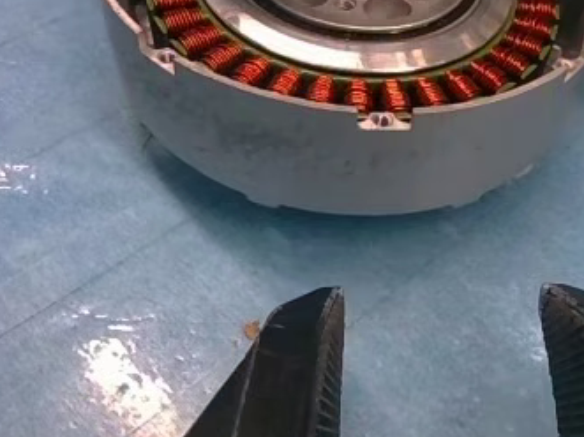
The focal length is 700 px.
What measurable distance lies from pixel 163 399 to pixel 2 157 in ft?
0.201

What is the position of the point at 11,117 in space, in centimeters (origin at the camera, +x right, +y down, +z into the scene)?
(-5.6, -2.0, 14.7)

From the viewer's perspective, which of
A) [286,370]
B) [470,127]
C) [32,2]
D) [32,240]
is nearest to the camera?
[286,370]

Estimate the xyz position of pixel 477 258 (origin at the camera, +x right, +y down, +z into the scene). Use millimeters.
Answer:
(36, 8, 131)

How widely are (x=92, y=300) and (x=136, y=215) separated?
19 mm

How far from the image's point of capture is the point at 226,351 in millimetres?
118

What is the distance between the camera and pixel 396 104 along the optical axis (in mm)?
114

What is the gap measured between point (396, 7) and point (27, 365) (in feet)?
0.285

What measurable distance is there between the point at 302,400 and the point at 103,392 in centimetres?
5.4

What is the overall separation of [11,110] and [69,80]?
14 mm

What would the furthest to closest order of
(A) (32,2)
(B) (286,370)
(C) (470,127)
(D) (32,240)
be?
(A) (32,2) → (D) (32,240) → (C) (470,127) → (B) (286,370)

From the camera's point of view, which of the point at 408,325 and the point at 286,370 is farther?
the point at 408,325

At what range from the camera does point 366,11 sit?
12.4 centimetres

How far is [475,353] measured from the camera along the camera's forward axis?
119mm

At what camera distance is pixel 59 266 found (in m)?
0.127

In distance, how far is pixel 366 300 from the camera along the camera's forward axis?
12.6cm

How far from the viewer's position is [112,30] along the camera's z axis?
0.399 ft

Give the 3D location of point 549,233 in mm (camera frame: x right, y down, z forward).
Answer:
(51, 3, 133)

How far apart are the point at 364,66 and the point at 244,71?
0.020m

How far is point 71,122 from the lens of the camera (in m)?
0.147

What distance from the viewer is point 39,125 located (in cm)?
14.6
